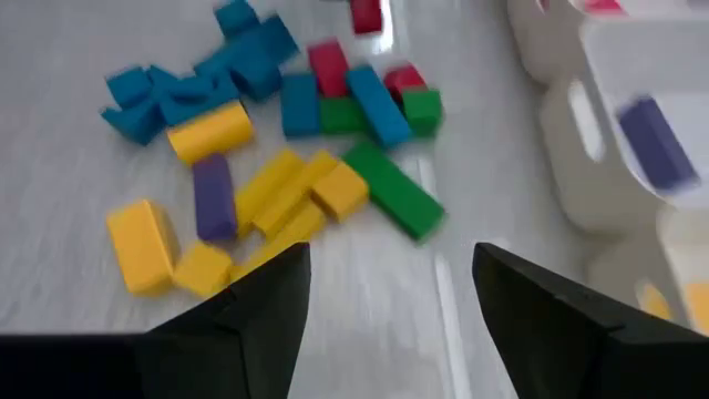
If this photo is mirrored horizontally, which side of the purple bar near 658,150 will the blue bar block near 388,121 be on, left or right?
[A] right
[B] left
Answer: A
If x increases rightward in the image, is the image x of the green bar near 400,197 minus the image x of the yellow bar block near 217,131 positive or negative?
[A] positive
[B] negative
Answer: A
If this photo were flipped top to bottom, would the yellow bar block near 217,131 appear to the right or left of the blue bar block near 388,121?
[A] right
[B] left
Answer: B
For a narrow frame that holds only half the photo, right or left, which half should go in so the purple bar near 658,150 is excluded?
[A] right
[B] left
Answer: B
